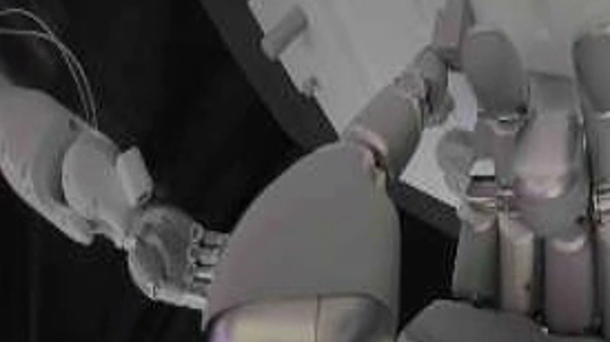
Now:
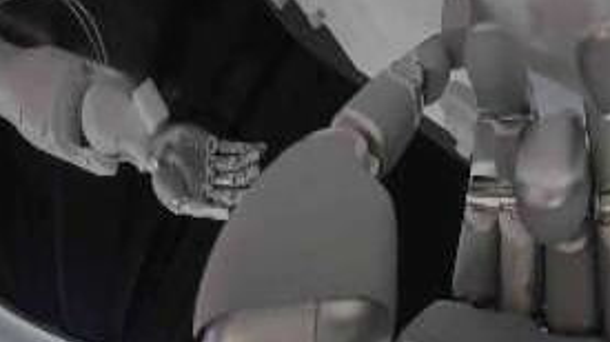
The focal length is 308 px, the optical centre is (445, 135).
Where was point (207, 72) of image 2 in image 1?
[196, 165]
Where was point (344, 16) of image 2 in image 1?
[337, 80]
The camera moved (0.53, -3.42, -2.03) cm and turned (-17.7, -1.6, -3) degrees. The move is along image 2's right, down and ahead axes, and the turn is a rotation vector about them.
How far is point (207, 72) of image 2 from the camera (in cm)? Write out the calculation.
Same point in image 1: (196, 165)
Lens distortion: too large to triangulate
Estimated depth ≈ 63.2 cm
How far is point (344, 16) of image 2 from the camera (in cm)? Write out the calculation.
Same point in image 1: (337, 80)
Lens distortion: too large to triangulate
Estimated depth ≈ 24.8 cm
